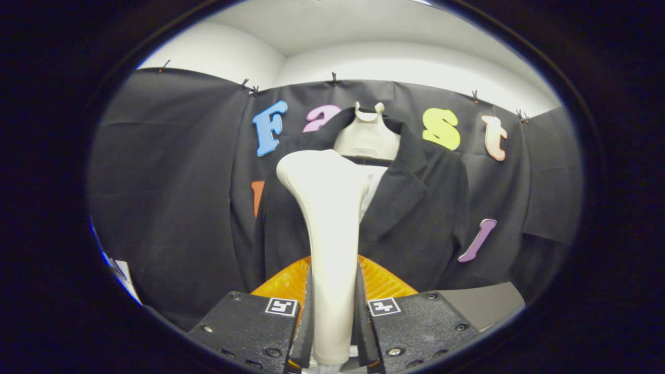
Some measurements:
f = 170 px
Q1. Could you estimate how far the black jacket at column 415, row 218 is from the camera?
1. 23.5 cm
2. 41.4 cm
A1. 1.

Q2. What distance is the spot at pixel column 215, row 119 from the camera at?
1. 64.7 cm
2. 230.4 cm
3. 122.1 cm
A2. 1.

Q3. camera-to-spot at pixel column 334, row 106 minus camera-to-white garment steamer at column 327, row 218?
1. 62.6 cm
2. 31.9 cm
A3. 1.

